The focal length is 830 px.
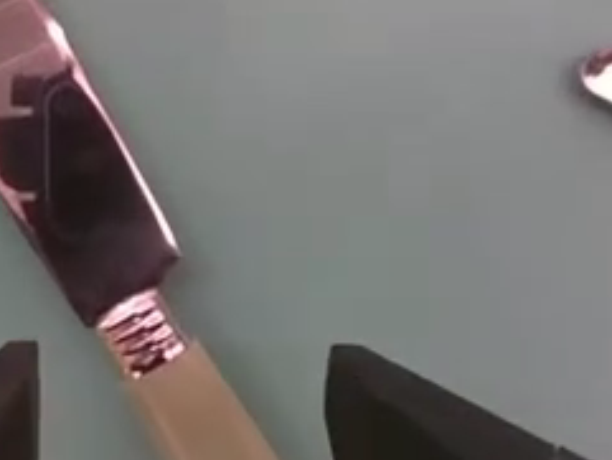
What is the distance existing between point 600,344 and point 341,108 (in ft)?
0.17

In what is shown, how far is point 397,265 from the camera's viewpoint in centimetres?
12.0

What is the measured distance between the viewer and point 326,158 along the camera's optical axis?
0.378 ft

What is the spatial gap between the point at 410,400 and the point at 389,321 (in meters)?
0.03

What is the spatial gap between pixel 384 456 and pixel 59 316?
47 mm

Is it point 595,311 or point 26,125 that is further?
point 595,311

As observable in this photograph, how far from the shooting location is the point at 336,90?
0.374ft

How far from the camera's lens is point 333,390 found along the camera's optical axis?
10.6 cm

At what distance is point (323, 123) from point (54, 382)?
0.05 m

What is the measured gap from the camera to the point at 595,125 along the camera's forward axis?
0.403 feet

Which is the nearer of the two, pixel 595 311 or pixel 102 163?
pixel 102 163

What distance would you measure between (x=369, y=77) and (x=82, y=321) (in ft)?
0.17

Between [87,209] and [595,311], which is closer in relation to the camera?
[87,209]

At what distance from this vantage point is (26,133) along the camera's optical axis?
0.10 meters

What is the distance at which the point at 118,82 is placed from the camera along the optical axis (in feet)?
0.35

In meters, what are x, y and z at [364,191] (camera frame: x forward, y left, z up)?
(0.117, -0.007, 0.005)

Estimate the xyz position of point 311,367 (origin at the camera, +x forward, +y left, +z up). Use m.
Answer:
(0.120, 0.000, -0.019)

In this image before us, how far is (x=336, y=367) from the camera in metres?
0.10

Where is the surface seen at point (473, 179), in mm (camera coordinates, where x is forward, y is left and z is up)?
(120, -22, 7)

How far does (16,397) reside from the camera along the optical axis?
82 mm
